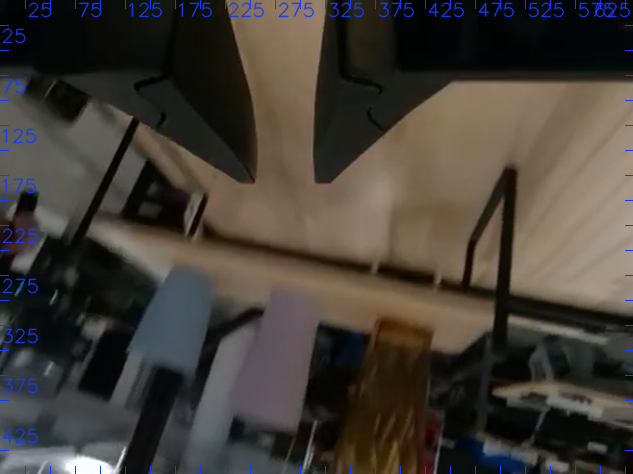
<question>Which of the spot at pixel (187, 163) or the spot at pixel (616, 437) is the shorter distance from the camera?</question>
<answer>spot at pixel (187, 163)</answer>
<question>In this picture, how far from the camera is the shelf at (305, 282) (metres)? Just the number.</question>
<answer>0.420</answer>
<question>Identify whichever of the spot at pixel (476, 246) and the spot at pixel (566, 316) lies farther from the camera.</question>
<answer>spot at pixel (566, 316)</answer>
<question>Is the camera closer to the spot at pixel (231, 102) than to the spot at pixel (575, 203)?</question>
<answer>yep</answer>
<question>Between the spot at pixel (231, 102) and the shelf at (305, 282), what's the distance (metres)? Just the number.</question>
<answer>0.340</answer>
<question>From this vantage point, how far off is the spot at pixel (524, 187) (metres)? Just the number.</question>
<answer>0.431</answer>
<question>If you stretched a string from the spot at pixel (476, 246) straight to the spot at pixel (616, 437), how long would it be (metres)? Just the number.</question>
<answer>2.019</answer>
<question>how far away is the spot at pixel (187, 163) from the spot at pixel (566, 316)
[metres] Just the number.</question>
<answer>0.654</answer>
